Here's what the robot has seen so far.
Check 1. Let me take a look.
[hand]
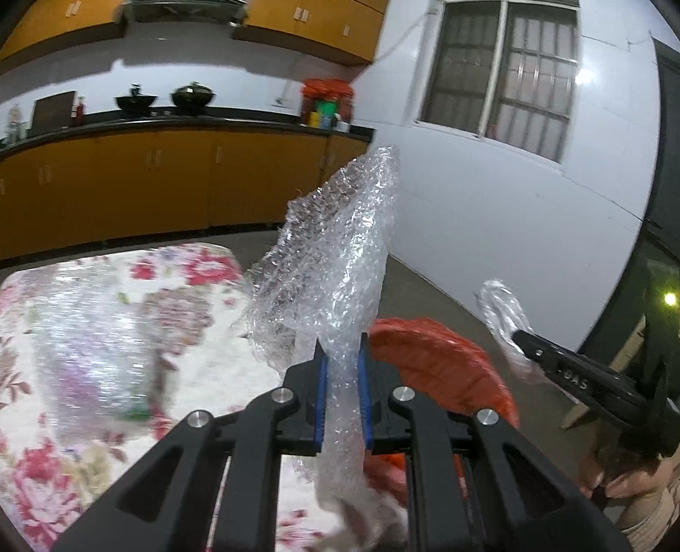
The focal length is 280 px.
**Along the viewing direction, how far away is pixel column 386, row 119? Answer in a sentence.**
In camera coordinates, pixel column 386, row 119 has a depth of 1.81 meters.

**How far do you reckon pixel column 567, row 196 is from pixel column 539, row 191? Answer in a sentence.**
Pixel column 539, row 191 lies at a distance from pixel column 567, row 196 of about 0.16 meters.

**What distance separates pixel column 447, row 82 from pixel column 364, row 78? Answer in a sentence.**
A straight line from pixel column 447, row 82 to pixel column 364, row 78 would be 0.75 meters long.

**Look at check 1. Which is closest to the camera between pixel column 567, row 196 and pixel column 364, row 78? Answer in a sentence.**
Pixel column 567, row 196 and pixel column 364, row 78 differ in depth, and the closer of them is pixel column 567, row 196.

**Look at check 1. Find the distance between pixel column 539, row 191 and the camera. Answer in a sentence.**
The z-distance from the camera to pixel column 539, row 191 is 1.07 meters.

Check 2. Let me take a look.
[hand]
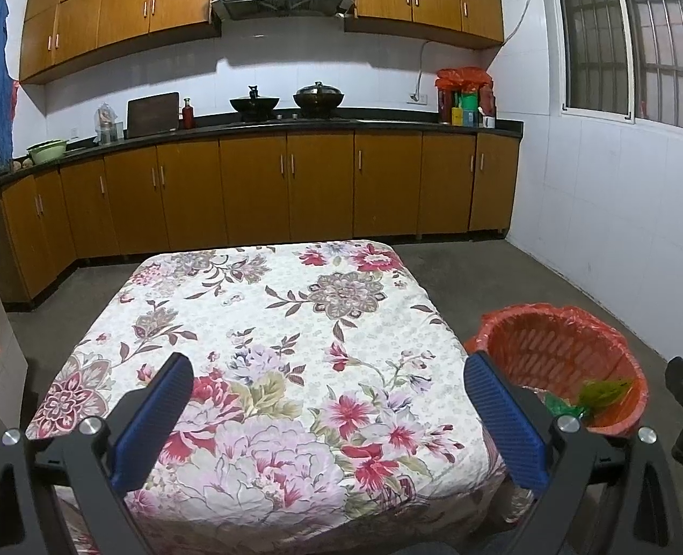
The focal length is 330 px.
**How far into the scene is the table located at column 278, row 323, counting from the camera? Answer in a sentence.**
Relative to the camera, the table located at column 278, row 323 sits at a depth of 0.46 meters.

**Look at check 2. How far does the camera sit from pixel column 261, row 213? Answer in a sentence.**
From where the picture was taken, pixel column 261, row 213 is about 1.84 meters away.

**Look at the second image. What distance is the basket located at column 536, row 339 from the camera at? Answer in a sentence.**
From where the picture was taken, the basket located at column 536, row 339 is about 0.49 meters away.

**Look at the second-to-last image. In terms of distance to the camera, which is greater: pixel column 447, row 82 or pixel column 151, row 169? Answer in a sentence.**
Given pixel column 447, row 82 and pixel column 151, row 169, the farther one from the lens is pixel column 447, row 82.

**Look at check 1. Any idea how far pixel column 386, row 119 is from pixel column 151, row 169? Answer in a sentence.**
A straight line from pixel column 386, row 119 to pixel column 151, row 169 would be 1.65 meters long.

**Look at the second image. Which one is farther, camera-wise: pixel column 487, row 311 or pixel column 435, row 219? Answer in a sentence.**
Of pixel column 487, row 311 and pixel column 435, row 219, the one sitting further away is pixel column 435, row 219.

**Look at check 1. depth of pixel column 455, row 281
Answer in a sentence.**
In camera coordinates, pixel column 455, row 281 has a depth of 1.58 meters.

